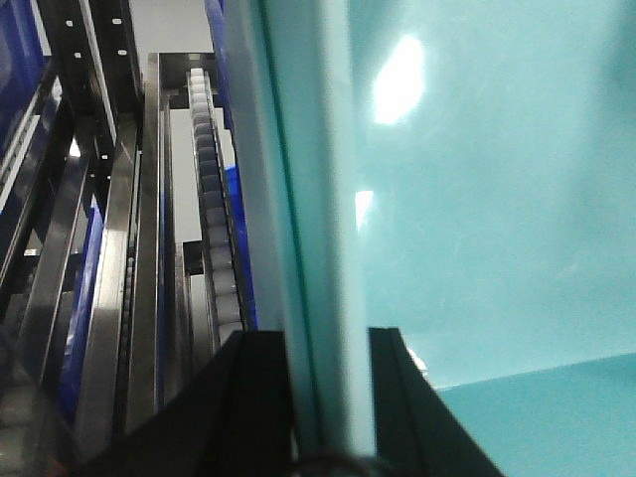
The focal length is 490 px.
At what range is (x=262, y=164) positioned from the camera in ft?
0.296

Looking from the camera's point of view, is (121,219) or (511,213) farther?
(121,219)

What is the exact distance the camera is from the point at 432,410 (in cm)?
7.8

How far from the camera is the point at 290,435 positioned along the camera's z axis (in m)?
0.075

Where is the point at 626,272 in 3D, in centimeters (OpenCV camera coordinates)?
(14.2, 2.5, 21.9)

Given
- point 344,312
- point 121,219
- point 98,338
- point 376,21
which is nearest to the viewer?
point 344,312

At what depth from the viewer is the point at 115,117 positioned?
2.474ft

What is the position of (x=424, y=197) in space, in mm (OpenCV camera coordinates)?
(47, -8, 194)

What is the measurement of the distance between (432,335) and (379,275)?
0.041 meters

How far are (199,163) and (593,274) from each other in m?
0.568

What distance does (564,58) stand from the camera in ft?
0.621

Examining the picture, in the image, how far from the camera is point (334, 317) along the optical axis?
7.2cm

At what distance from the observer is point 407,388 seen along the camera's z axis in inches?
3.27

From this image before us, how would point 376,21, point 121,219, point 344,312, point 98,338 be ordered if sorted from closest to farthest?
point 344,312 → point 376,21 → point 98,338 → point 121,219

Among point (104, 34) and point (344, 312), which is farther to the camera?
point (104, 34)

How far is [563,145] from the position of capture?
199 millimetres

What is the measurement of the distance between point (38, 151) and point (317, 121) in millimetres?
639

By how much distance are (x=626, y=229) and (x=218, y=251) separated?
417 mm

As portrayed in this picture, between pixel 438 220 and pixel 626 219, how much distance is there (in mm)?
86

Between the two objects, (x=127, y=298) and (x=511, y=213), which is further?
(x=127, y=298)

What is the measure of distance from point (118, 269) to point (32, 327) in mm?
91

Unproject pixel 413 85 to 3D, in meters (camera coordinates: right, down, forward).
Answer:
(0.039, -0.047, 0.177)

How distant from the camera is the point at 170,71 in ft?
2.774
